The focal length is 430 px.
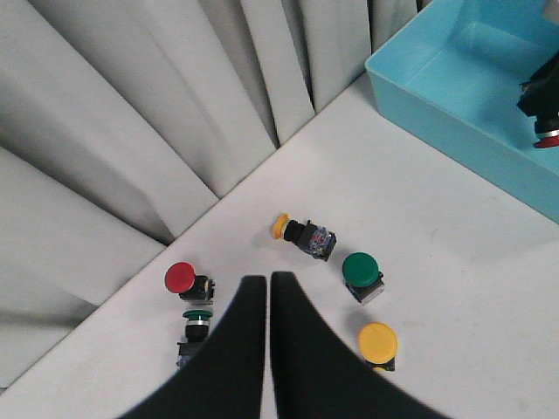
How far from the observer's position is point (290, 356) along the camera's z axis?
0.253 ft

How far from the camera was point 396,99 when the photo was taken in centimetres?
56.2

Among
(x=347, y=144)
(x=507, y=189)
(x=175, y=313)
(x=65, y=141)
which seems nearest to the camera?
(x=65, y=141)

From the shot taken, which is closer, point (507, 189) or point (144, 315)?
point (507, 189)

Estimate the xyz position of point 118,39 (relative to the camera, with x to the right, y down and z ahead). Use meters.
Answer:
(-0.147, -0.137, 0.392)

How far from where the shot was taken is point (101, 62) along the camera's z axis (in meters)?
0.41

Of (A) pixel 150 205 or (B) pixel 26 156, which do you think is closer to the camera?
(B) pixel 26 156

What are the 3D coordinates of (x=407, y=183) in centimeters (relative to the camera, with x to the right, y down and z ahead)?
(17.1, -0.9, 57.7)

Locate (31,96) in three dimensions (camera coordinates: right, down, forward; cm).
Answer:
(-20.2, -7.6, 35.0)

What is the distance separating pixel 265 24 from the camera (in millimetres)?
459

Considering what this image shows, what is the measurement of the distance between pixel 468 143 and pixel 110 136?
1.316 ft

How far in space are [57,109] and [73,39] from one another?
6.9cm

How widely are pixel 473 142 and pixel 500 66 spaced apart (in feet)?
0.63

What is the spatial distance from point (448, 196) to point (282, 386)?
0.51 metres

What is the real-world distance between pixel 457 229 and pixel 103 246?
0.44 meters

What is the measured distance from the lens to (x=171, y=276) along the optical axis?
523mm

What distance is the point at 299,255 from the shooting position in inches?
22.52

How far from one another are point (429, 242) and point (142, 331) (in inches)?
15.52

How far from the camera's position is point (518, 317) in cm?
46.6

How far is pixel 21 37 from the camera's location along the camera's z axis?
322 mm

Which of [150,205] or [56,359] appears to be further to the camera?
[56,359]

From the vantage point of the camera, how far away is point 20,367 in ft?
1.94

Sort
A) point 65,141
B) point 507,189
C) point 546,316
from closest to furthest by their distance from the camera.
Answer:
point 65,141, point 546,316, point 507,189
